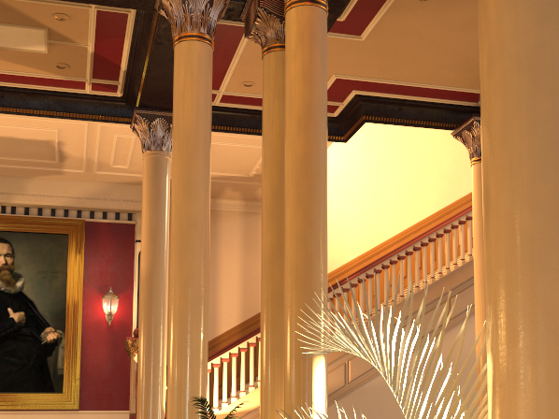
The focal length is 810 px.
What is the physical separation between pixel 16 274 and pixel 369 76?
758 centimetres

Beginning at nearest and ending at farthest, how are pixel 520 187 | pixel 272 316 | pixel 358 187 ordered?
pixel 520 187 → pixel 272 316 → pixel 358 187

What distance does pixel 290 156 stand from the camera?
6714mm

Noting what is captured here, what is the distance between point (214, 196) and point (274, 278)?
875cm

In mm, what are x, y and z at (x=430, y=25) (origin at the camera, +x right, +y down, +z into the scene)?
(1616, -1958, 9195)

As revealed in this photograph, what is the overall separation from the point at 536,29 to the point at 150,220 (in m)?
8.95

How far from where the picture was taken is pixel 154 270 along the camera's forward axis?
400 inches

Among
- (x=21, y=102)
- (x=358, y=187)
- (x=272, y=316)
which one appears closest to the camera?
(x=272, y=316)

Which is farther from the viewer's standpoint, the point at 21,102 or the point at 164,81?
the point at 21,102

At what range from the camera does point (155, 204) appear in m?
10.4

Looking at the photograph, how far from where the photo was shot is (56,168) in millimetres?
14133

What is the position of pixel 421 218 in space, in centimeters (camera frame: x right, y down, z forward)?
(296, 20, 1703)

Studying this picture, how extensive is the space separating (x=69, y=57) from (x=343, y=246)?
26.2 feet

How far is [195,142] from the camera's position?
732 centimetres

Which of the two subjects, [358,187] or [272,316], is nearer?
[272,316]

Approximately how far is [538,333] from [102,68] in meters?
9.26

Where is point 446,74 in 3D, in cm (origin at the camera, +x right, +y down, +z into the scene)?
(204, -164, 1037)

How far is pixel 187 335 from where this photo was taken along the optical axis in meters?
6.86

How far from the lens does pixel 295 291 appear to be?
6.38 metres

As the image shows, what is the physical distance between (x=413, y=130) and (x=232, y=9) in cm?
984

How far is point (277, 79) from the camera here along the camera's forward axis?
770 cm

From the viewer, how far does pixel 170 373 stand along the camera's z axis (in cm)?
683

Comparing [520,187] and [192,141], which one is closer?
[520,187]
